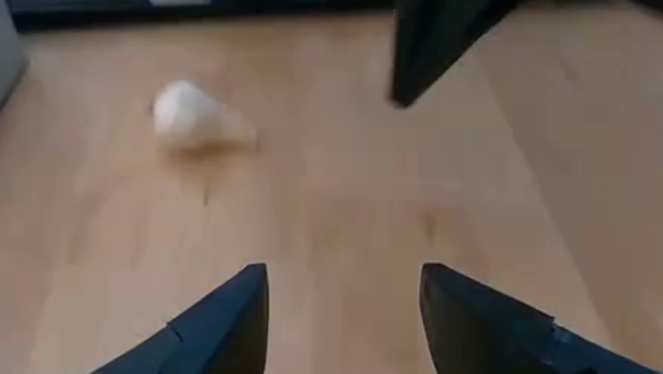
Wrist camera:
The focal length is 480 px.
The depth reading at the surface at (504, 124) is 33.8 cm.
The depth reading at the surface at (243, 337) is 7.8 cm.
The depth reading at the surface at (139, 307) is 24.1 cm.
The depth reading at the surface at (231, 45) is 39.3 cm.
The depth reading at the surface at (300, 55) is 38.5 cm.
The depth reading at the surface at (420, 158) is 31.5 cm.
